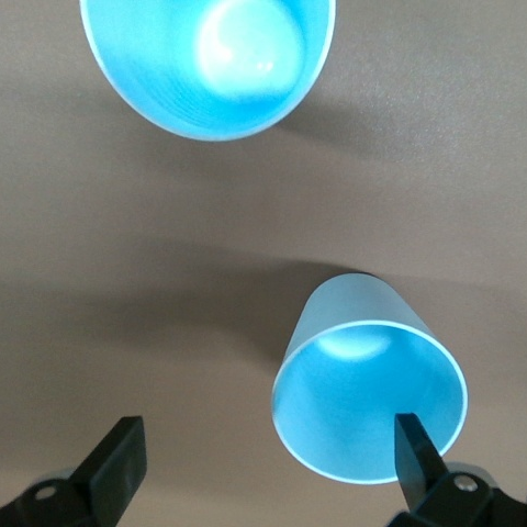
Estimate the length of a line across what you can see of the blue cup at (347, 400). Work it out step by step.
True size ~ 7.7 cm
Endpoints: (290, 452), (427, 328)
Apparent size = sqrt((427 - 290)**2 + (452 - 328)**2) = 185 px
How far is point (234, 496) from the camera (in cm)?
29.3
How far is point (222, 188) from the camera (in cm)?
22.6
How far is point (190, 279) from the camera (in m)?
0.244
